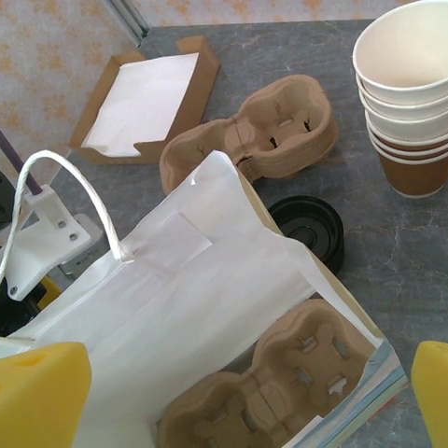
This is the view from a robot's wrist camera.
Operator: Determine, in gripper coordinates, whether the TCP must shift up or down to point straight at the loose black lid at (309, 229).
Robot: Down
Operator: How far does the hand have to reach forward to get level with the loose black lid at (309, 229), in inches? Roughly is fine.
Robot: Roughly 11 in
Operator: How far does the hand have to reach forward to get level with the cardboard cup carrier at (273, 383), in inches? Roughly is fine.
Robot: Roughly 6 in
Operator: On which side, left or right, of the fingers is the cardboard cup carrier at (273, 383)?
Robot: Right
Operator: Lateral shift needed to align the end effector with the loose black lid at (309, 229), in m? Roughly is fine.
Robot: 0.06 m right
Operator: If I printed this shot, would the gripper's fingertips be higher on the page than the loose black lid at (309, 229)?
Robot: No
